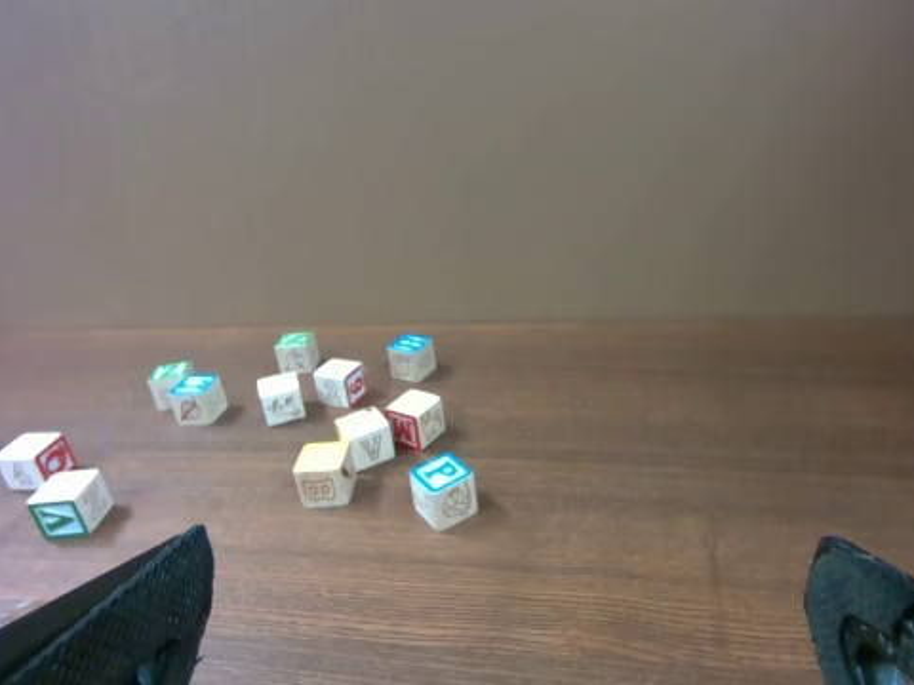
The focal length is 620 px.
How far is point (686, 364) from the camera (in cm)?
53.6
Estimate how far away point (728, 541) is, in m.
0.347
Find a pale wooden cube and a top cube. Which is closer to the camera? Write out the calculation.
Pale wooden cube: pixel (69, 505), depth ≈ 37.7 cm
Top cube: pixel (298, 354), depth ≈ 56.0 cm
Depths: 37.7 < 56.0
Answer: pale wooden cube
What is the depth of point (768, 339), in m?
0.566
